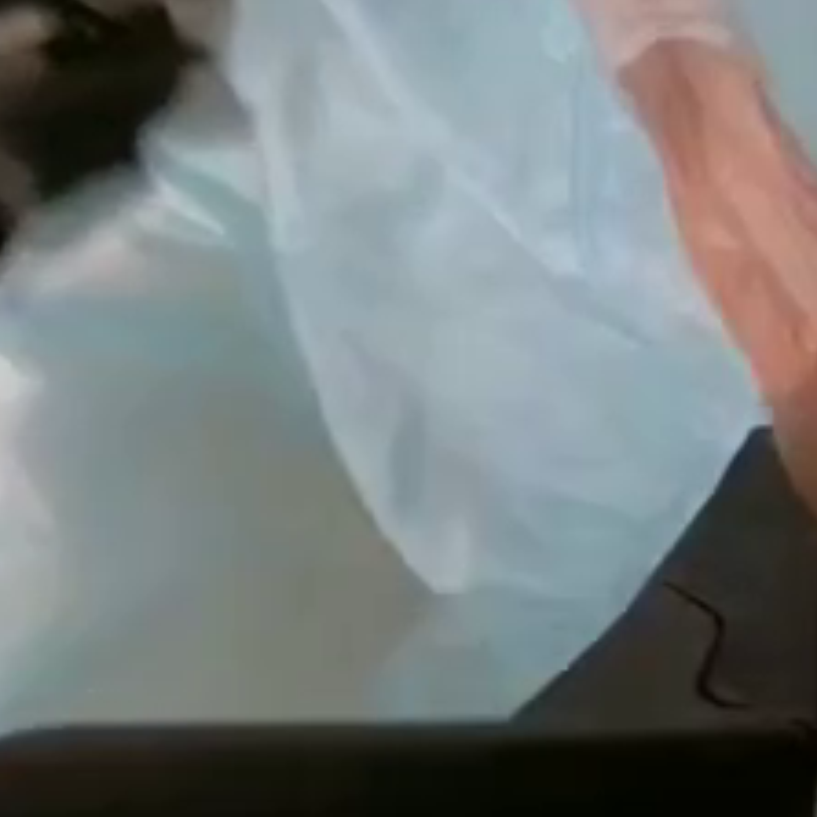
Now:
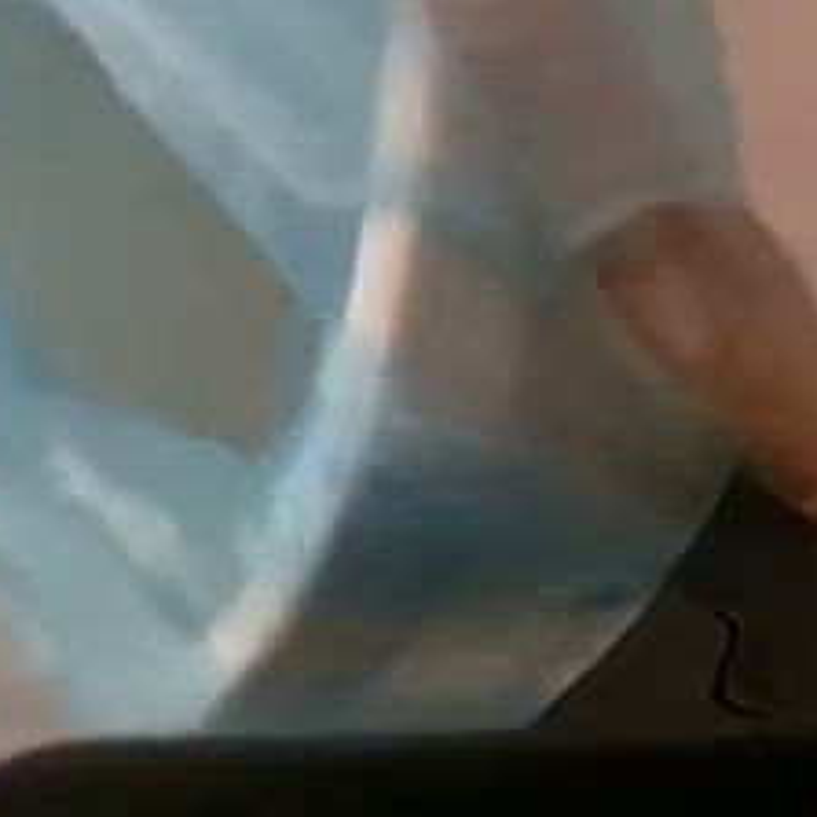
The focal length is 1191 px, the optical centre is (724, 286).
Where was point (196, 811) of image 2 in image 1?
on the gripper
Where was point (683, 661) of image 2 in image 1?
on the gripper
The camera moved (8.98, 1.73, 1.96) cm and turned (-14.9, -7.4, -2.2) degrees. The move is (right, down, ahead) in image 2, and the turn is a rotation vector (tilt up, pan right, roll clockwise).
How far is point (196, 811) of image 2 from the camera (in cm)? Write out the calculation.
In image 1: it moves with the camera, so can't triangulate
Depth by eye ~ 3.5 cm
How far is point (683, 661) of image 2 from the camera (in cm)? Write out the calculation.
In image 1: it moves with the camera, so can't triangulate
Depth by eye ~ 6.4 cm
